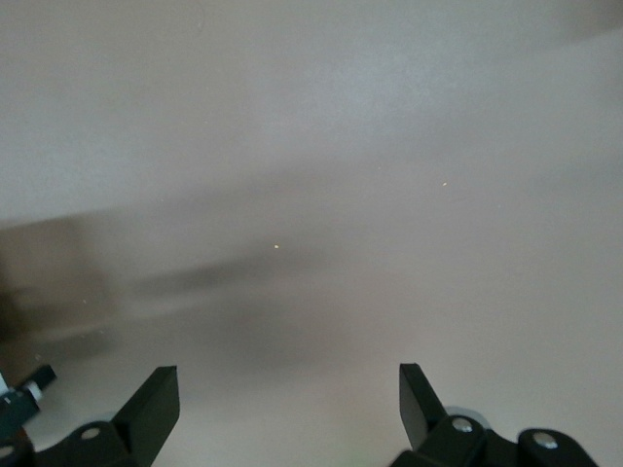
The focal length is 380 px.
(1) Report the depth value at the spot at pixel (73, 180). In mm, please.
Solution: That's 521 millimetres.
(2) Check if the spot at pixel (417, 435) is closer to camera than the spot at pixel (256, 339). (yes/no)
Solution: Yes
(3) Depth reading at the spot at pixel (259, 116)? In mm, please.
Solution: I'd estimate 488 millimetres.
